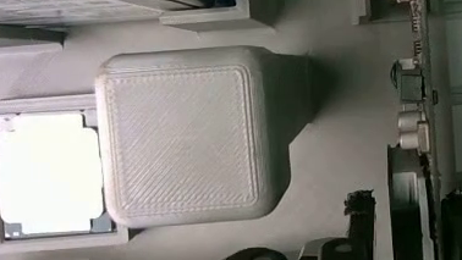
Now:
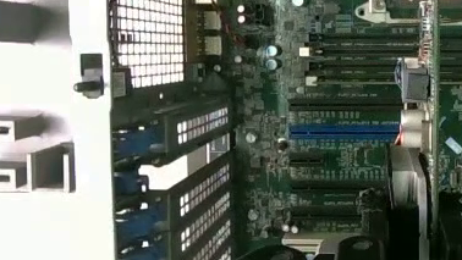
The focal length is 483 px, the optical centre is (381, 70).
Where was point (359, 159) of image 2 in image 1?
out of view
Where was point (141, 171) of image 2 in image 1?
out of view
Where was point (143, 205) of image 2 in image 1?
out of view
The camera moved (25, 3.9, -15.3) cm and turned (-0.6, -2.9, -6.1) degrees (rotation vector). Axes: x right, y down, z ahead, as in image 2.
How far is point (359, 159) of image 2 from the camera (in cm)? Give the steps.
In image 1: out of view, so can't triangulate
Estimated depth ≈ 35.6 cm
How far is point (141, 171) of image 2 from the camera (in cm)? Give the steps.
In image 1: out of view, so can't triangulate
Estimated depth ≈ 25.1 cm
